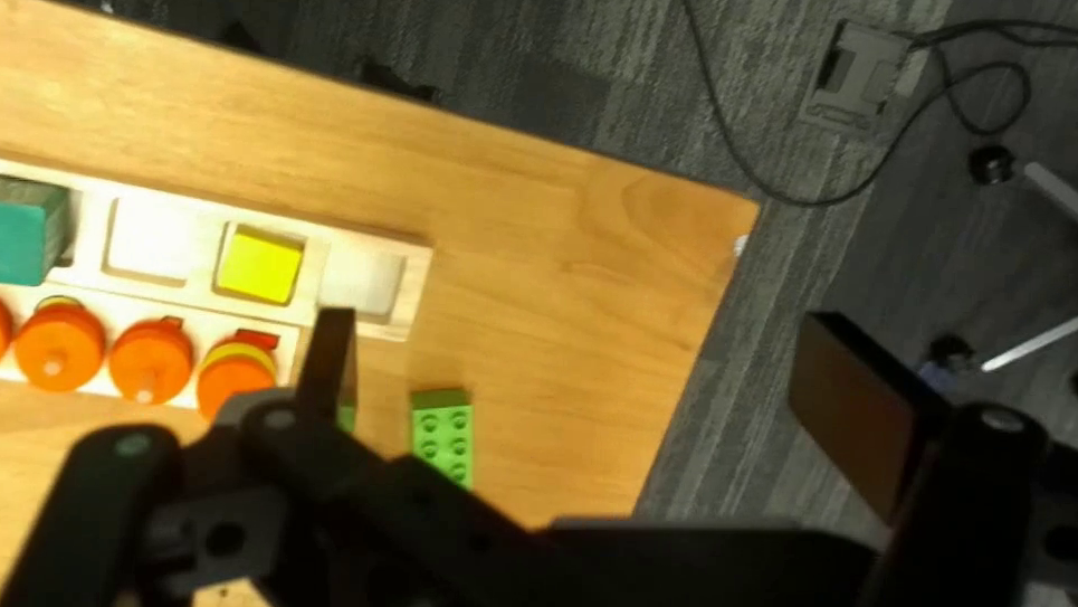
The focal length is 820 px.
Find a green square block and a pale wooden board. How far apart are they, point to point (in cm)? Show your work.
Green square block: at (444, 402), depth ~ 42.6 cm
Pale wooden board: at (165, 227), depth ~ 38.0 cm
Gap across the image ~ 15.9 cm
Depth gap = 42.6 - 38.0 = 4.6 cm
Straight-line distance = sqrt(gap across the image**2 + depth gap**2) = sqrt(15.9**2 + 4.6**2) = 16.6 cm
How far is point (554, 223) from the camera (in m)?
0.420
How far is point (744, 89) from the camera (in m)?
1.373
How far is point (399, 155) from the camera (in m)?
0.395
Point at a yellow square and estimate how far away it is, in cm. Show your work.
Location: (259, 263)
Opposite edges: (223, 256), (297, 275)
Apparent span = sqrt((297 - 223)**2 + (275 - 256)**2) = 76 px
Physical span ~ 3.5 cm
Depth = focal length * physical span / apparent span = 820 * 3.5 / 76 = 37.8 cm
